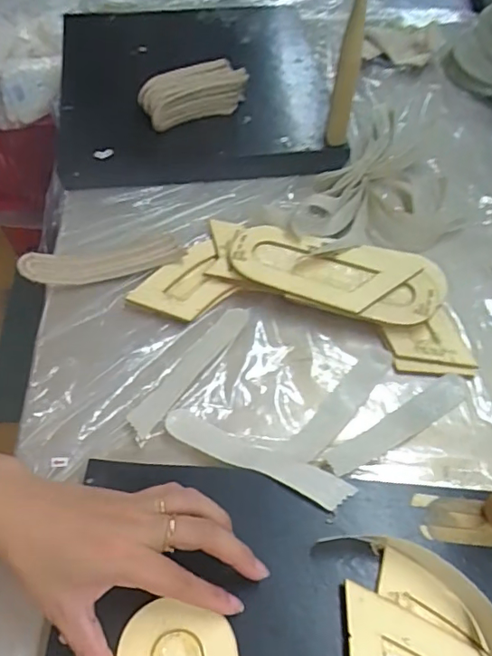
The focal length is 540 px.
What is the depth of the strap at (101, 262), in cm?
49.0
